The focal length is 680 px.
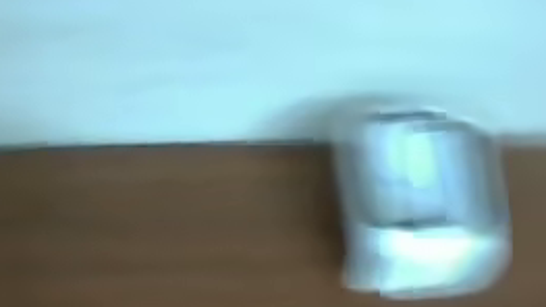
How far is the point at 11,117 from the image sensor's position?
52.2 centimetres

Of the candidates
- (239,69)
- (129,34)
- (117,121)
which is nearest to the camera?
(129,34)

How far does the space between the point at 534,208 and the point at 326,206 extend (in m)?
0.18

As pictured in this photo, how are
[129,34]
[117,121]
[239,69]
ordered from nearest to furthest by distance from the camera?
1. [129,34]
2. [239,69]
3. [117,121]

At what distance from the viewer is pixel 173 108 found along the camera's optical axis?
1.738ft

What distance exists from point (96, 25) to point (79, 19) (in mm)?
12

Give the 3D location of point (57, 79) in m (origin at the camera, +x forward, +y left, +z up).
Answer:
(0.488, 0.157, 0.053)

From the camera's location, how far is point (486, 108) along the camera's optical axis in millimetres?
567

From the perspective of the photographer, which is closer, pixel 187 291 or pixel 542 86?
pixel 187 291

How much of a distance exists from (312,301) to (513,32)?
9.64 inches

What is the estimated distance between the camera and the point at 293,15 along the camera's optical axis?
454 millimetres

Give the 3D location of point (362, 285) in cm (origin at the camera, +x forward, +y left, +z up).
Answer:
(52.7, -6.9, -10.4)

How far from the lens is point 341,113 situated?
0.55 m

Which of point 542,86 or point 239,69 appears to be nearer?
point 239,69

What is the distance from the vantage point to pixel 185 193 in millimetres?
547

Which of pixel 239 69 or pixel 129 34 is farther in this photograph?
pixel 239 69

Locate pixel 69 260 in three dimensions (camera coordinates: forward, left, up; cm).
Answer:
(50.2, 15.5, -8.1)

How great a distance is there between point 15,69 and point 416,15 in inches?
11.06

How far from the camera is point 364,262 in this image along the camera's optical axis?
513mm

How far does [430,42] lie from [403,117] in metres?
0.06

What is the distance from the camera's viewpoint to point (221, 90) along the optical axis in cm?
51.4

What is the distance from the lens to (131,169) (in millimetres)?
553

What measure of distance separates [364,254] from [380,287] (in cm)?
2.8
